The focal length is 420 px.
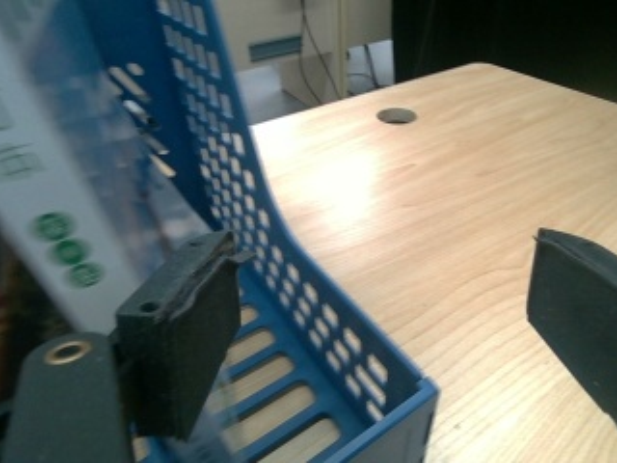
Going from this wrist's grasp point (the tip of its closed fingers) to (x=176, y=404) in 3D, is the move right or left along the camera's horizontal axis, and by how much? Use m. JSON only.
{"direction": "left", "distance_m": 0.040}

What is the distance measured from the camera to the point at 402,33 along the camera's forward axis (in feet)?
4.76

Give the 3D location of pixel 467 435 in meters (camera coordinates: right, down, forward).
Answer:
(0.082, 0.104, 0.208)

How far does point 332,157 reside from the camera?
441mm

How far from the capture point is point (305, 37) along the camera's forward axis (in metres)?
1.55

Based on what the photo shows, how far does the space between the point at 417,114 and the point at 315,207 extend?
22.7 cm

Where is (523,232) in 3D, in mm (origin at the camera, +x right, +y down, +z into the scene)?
(174, 1, 325)

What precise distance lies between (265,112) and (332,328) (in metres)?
1.88

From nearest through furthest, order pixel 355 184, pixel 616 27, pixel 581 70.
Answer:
pixel 355 184
pixel 616 27
pixel 581 70

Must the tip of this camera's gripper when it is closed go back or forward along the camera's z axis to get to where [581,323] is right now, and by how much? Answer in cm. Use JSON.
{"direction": "back", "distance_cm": 3.3}

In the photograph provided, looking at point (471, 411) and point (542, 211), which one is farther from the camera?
point (542, 211)

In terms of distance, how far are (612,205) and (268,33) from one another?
138.0cm

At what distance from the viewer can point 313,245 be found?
0.33 meters

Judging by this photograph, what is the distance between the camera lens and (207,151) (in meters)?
0.28

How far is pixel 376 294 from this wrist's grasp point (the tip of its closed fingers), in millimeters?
182

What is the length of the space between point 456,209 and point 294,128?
0.23 metres

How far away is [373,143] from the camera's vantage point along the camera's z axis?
1.504 ft

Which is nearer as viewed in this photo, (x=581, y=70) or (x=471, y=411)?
(x=471, y=411)

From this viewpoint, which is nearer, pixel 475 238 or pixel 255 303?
pixel 255 303

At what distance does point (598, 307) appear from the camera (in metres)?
0.07

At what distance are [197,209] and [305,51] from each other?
1.41 meters

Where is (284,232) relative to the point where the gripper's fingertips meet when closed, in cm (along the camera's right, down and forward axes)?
(-3.0, -0.6, 8.9)

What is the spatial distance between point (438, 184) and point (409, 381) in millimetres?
278

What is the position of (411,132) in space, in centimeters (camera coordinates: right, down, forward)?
(12.0, -11.5, 47.5)

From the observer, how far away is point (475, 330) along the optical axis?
0.26 m

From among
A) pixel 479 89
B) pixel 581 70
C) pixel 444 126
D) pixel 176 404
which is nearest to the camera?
pixel 176 404

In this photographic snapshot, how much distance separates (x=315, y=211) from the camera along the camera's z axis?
1.211 feet
